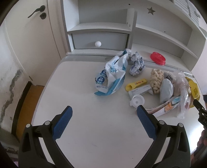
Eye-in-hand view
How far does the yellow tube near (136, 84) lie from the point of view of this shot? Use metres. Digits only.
0.202
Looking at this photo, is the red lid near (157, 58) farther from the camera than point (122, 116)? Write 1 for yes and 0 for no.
1
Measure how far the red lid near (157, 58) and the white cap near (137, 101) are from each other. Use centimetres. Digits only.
23.9
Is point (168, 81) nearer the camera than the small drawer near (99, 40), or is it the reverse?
point (168, 81)
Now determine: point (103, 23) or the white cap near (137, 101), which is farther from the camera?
point (103, 23)
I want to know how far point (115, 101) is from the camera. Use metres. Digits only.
0.186
